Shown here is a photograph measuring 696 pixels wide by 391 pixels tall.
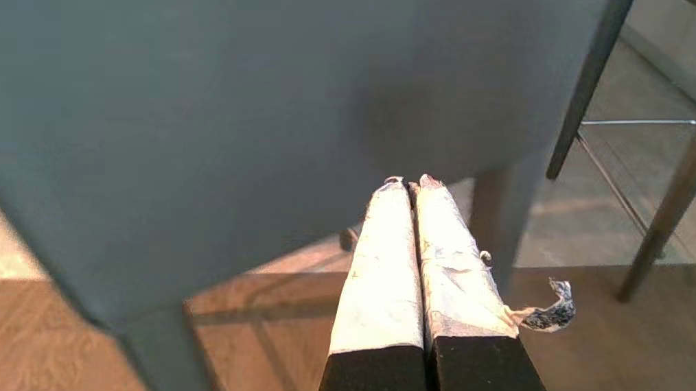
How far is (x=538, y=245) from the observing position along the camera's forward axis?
100.6cm

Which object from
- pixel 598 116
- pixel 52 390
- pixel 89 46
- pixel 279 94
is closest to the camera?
pixel 89 46

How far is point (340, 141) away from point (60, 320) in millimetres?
883

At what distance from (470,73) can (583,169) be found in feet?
3.64

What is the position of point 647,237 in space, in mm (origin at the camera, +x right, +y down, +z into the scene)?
(551, 77, 789)

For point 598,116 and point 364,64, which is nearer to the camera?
point 364,64

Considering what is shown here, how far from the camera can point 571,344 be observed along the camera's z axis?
812mm

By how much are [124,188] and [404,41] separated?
6.03 inches

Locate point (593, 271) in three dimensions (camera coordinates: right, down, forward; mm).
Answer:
(537, 167, 942)

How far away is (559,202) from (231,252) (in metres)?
1.05

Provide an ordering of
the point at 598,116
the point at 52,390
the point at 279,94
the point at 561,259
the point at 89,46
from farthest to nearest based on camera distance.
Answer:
1. the point at 598,116
2. the point at 561,259
3. the point at 52,390
4. the point at 279,94
5. the point at 89,46

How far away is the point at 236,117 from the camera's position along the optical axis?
0.696ft

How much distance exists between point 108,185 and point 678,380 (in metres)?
0.95

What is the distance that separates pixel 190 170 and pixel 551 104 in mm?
272

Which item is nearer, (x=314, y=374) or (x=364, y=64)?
(x=364, y=64)

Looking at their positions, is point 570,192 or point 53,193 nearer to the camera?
point 53,193

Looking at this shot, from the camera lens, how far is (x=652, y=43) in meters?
1.64

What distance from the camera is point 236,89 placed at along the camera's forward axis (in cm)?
20.4

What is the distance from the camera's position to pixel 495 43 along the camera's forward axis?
26.9cm

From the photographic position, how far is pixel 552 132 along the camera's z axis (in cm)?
37.1

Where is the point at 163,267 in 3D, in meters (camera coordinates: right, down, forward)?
(-0.098, 0.039, 0.242)

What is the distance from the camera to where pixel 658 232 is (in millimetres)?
766

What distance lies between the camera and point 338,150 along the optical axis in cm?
25.7
